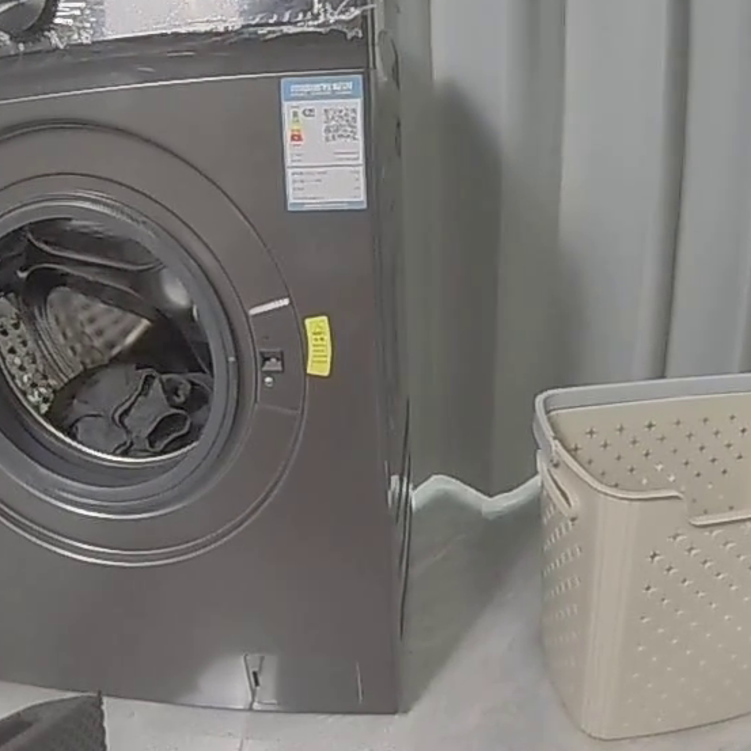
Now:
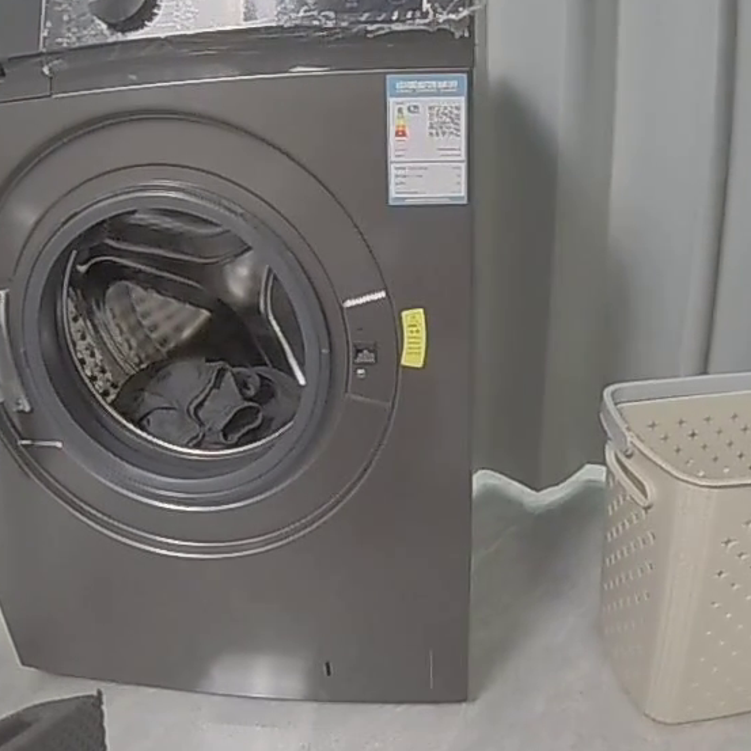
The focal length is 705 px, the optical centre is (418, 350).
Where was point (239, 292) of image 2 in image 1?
[177, 299]
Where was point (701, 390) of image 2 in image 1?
[639, 396]
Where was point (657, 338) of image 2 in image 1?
[611, 343]
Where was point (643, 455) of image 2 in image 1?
[567, 465]
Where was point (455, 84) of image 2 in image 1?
[350, 86]
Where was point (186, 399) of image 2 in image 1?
[112, 407]
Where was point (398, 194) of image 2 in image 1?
[297, 199]
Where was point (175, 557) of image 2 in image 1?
[99, 565]
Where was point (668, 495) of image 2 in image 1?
[591, 506]
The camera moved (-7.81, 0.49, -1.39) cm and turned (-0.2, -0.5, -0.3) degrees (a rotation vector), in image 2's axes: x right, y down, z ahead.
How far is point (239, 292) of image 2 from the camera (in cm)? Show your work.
Match in image 1: (177, 299)
Lens distortion: too large to triangulate
Depth by eye ≈ 91.9 cm
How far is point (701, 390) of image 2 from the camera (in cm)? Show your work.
Match in image 1: (639, 396)
Lens distortion: too large to triangulate
Depth by eye ≈ 87.5 cm
